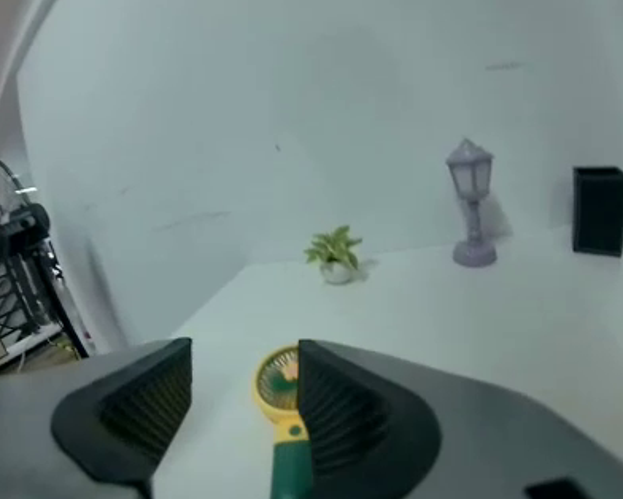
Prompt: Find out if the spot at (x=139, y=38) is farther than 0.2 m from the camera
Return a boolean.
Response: true

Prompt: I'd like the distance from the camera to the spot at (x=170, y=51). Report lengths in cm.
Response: about 41.1 cm

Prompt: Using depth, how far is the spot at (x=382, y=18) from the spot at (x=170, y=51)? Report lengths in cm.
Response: about 50.5 cm

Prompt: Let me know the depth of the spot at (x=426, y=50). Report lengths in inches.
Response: about 13.6 in

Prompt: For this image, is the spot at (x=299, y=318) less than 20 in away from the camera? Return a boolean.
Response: true

